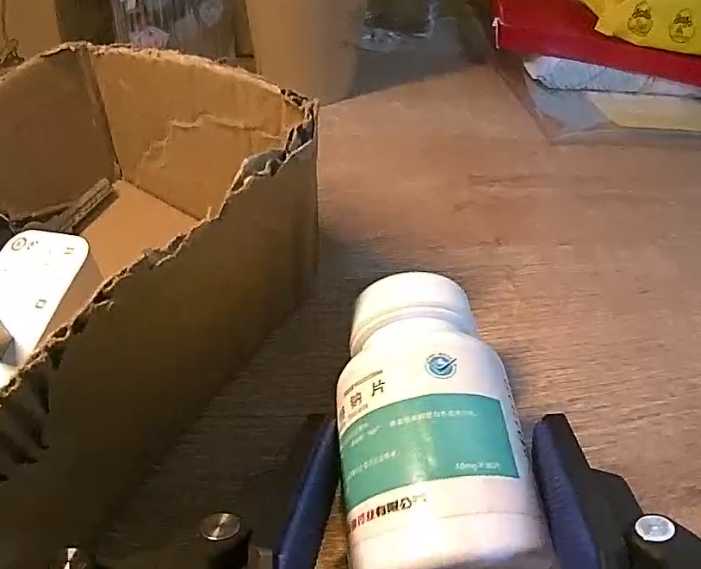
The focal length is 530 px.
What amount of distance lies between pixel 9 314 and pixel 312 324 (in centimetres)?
9.6

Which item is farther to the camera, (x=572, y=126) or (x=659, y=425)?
(x=572, y=126)

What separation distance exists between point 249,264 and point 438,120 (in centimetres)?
15.6

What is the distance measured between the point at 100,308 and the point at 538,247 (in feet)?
0.513

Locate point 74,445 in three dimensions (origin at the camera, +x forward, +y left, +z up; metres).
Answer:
(0.096, 0.058, -0.032)

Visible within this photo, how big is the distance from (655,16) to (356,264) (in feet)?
0.715

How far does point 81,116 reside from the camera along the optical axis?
0.616ft

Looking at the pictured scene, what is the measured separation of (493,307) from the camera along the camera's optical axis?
17.3cm

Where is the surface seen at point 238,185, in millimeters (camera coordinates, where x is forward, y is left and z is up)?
(114, 25, 21)

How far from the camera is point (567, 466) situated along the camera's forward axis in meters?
0.091

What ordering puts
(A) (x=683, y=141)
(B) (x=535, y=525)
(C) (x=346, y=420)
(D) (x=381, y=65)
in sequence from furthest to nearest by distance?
1. (D) (x=381, y=65)
2. (A) (x=683, y=141)
3. (C) (x=346, y=420)
4. (B) (x=535, y=525)

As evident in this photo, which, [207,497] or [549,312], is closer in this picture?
[207,497]

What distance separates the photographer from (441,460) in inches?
3.73

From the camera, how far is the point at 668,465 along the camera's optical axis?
5.14 inches

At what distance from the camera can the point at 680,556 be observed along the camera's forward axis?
0.201ft

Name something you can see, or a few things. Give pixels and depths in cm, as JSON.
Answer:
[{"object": "pill bottle", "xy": [435, 456], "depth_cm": 9.5}]

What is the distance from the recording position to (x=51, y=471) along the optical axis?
0.299 ft

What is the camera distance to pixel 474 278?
0.596 feet
